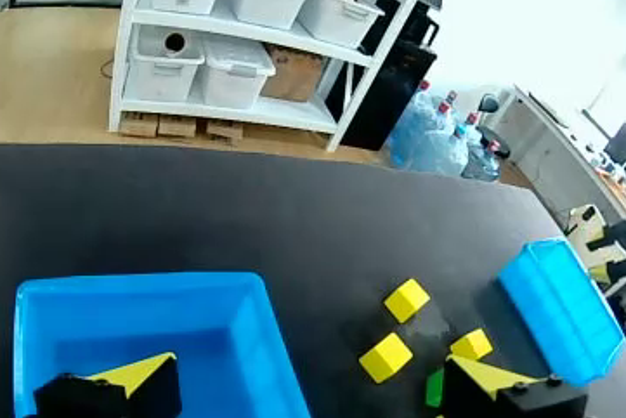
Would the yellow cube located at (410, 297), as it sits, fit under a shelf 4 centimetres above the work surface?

yes

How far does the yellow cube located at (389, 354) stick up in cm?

approx. 2.7 centimetres

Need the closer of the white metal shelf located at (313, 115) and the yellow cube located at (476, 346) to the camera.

the yellow cube

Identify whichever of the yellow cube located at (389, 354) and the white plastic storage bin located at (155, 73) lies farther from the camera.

the white plastic storage bin

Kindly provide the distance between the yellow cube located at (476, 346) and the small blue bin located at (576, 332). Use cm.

approx. 17.8 centimetres

